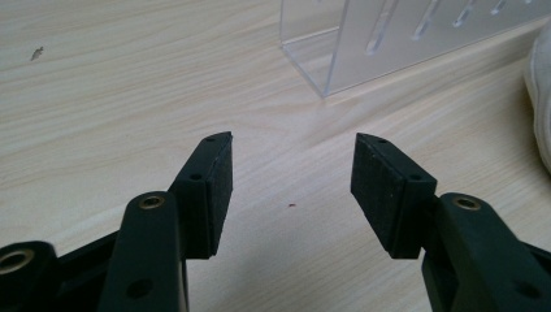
Operator: Under 110 mm from the camera, pixel (455, 51)? Format: JSON
Robot: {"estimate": false}
Operator: Under 97 mm from the camera, pixel (368, 128)? Format: JSON
Robot: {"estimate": false}
Operator: Under 50 mm from the camera, pixel (218, 191)? Format: JSON
Robot: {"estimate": false}
Operator: Under 100 mm from the camera, pixel (352, 216)? Format: JSON
Robot: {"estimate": false}
Operator: Under 400 mm from the camera, pixel (459, 150)? Format: JSON
Robot: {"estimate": true}
Operator: Under 79 mm from the camera, pixel (221, 278)? Format: JSON
Robot: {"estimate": false}
Operator: Could you work out the distance between pixel (221, 278) and pixel (459, 150)? I need it in mm. Format: JSON
Robot: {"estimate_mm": 159}
Operator: Please tell me the depth of pixel (278, 68) as seen from the camera. I need it in mm. Format: JSON
Robot: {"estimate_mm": 213}
